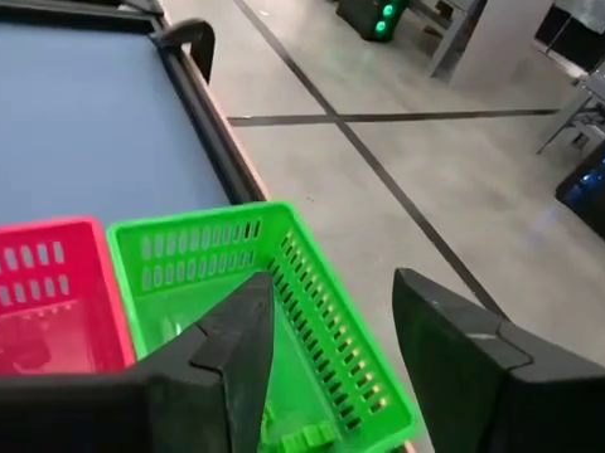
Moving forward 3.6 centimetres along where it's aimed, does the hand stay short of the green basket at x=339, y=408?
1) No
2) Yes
2)
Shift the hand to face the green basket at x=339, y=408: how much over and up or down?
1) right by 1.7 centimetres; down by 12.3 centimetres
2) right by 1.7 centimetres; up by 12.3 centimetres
1)
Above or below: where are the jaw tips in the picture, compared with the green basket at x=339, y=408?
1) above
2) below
1)
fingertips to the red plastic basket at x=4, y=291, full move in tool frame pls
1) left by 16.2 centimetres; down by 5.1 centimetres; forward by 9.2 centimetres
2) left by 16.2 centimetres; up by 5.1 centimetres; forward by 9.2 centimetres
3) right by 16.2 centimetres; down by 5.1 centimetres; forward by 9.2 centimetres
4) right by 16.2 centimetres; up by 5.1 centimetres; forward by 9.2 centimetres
1)
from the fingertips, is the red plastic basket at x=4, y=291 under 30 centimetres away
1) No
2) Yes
2)
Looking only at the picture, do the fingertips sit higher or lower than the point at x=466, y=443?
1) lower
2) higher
2)
